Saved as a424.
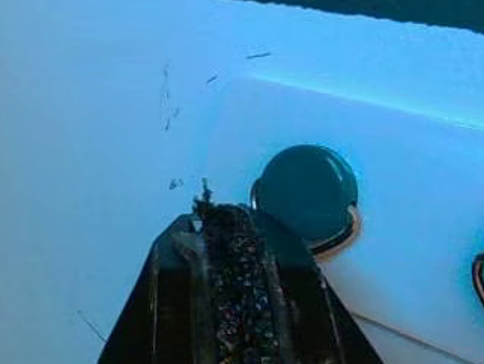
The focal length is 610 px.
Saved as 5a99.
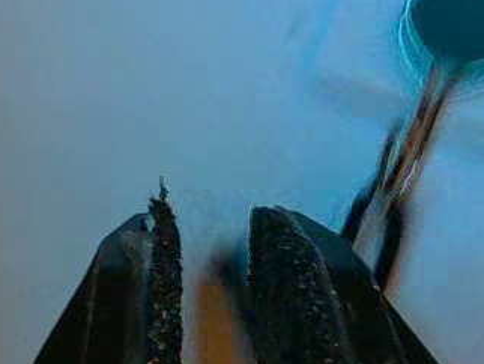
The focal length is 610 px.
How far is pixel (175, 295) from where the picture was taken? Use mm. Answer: 88
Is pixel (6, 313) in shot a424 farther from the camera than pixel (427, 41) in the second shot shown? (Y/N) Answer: Y
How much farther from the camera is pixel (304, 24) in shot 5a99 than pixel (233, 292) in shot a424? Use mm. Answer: 45
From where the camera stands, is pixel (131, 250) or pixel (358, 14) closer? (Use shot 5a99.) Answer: pixel (131, 250)
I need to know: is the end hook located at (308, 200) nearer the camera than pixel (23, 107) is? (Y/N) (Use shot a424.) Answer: Y
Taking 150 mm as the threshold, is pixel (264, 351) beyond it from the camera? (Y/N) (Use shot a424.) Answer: N
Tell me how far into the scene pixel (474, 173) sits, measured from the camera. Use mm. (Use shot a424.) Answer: 108
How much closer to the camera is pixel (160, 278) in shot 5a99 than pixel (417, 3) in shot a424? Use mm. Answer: 28
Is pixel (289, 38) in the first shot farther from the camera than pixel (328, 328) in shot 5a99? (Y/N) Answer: Y
